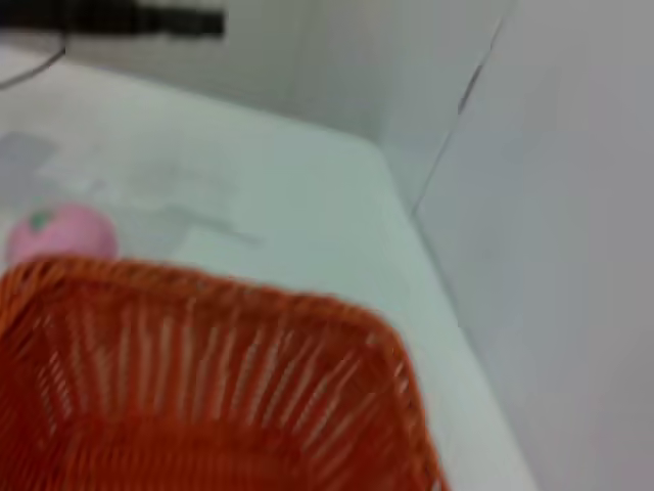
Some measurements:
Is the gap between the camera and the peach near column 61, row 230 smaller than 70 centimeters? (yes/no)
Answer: yes
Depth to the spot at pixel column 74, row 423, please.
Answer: about 37.4 centimeters
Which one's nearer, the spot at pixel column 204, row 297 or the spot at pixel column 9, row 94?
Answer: the spot at pixel column 204, row 297
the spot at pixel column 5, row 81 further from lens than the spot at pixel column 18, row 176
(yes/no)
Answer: yes
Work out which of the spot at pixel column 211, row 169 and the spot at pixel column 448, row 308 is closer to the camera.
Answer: the spot at pixel column 448, row 308
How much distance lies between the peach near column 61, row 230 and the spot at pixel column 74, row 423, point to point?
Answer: about 12.3 centimeters
